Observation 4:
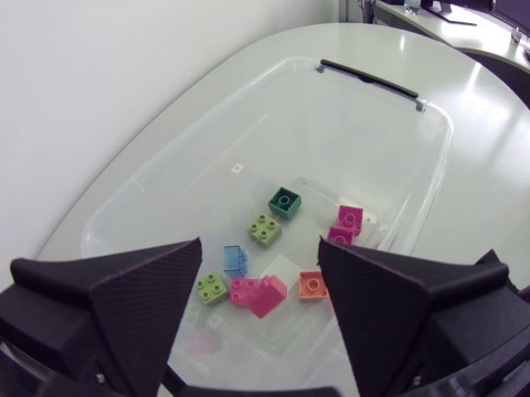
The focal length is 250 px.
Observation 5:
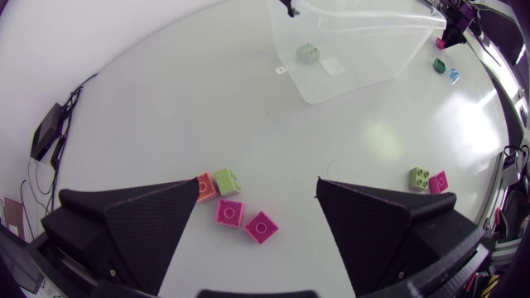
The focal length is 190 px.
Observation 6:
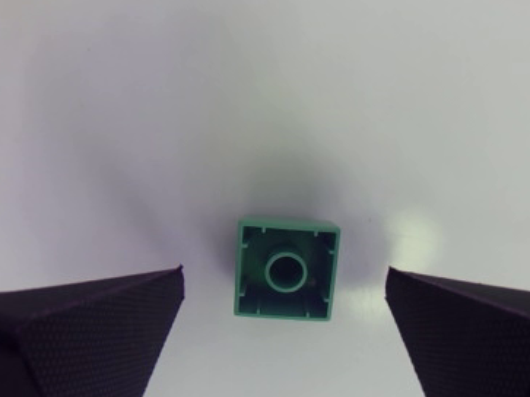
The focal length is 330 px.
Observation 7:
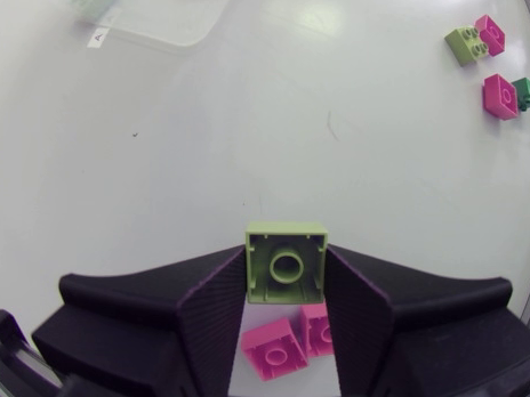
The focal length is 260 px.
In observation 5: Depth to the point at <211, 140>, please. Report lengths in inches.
The camera is 11.2 inches from the point at <211, 140>.
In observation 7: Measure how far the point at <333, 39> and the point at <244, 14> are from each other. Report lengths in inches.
Around 2.6 inches.
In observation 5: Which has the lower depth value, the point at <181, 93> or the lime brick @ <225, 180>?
the lime brick @ <225, 180>
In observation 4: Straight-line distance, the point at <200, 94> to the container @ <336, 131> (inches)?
About 14.8 inches, straight-line.
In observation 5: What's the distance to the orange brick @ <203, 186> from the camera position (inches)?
That's 9.3 inches.
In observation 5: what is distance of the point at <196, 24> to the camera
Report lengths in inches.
17.4 inches or so.
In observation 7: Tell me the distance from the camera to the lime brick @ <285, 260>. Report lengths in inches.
Its depth is about 3.9 inches.
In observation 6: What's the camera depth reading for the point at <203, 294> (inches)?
Looks like 5.0 inches.
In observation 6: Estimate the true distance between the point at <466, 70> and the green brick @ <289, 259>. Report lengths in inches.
Roughly 4.3 inches.
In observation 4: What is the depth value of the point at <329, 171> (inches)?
Roughly 14.6 inches from the viewpoint.
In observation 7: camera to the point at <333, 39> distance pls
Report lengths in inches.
Approximately 5.9 inches.
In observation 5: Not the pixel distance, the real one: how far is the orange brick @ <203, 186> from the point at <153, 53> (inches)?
Approximately 15.5 inches.
